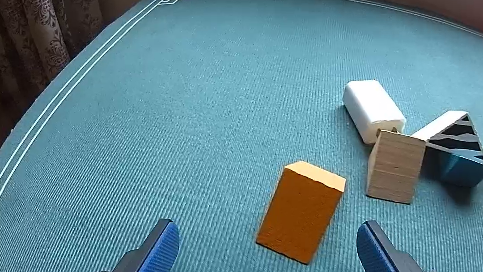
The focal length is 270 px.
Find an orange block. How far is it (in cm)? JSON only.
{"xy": [300, 211], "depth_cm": 12.4}
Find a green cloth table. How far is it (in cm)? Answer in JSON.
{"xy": [175, 113], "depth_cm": 19.2}
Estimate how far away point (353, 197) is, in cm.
14.9
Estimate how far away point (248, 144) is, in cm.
17.4
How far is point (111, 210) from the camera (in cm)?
14.0
